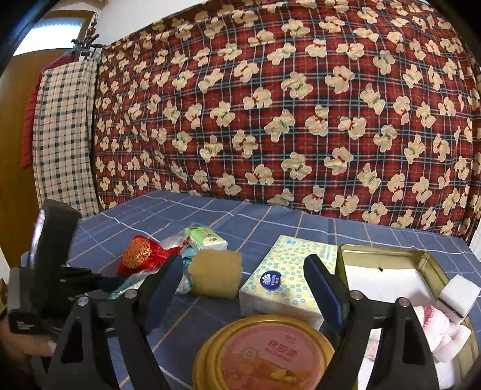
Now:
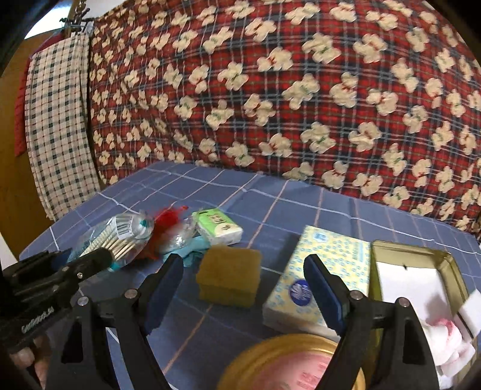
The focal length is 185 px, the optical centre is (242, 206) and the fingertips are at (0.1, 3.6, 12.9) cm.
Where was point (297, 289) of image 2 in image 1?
[267, 278]
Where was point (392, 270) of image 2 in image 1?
[368, 272]
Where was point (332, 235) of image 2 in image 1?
[302, 241]
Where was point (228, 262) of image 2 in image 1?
[214, 261]
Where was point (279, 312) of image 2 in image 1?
[252, 294]
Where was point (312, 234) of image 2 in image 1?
[284, 241]
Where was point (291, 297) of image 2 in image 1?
[261, 283]
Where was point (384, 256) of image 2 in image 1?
[357, 260]
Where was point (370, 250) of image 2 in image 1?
[337, 251]
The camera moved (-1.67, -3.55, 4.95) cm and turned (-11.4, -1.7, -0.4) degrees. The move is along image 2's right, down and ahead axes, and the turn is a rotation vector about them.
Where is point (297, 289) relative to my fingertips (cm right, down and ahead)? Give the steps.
Match in image 1: (267, 278)
Lens distortion: too large to triangulate
Depth by eye ≈ 14.8 cm
Right of the camera ≈ 4.9 cm
Down from the camera ≈ 7.4 cm
From the fingertips = (right, down, depth) − fingertips = (4.9, 7.4, 14.8) − (0.1, 3.6, 12.9) = (4.8, 3.8, 1.9) cm
Is that point where the fingertips would close? no
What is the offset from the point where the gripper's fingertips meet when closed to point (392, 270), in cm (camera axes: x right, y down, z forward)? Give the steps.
Match in image 1: (368, 272)
Lens distortion: too large to triangulate
Depth by eye ≈ 19.7 cm
Right of the camera ≈ 22.5 cm
Down from the camera ≈ 9.6 cm
From the fingertips = (right, down, depth) − fingertips = (22.5, 9.6, 19.7) − (0.1, 3.6, 12.9) = (22.4, 6.0, 6.8) cm
Is that point where the fingertips would close? no
